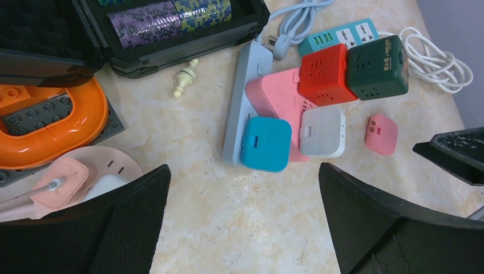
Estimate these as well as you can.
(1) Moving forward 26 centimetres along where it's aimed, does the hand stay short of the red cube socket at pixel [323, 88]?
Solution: no
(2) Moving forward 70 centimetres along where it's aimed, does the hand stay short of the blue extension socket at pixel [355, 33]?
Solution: no
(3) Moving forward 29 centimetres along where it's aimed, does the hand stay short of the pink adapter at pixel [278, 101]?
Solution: no
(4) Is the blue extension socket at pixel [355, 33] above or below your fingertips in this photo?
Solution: above
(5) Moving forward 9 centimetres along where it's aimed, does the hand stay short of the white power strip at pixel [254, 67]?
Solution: yes
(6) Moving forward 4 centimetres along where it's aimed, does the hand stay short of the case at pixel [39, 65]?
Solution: yes
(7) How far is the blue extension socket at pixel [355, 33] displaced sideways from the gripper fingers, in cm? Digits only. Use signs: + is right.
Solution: +18.9
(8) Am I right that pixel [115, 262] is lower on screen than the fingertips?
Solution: yes
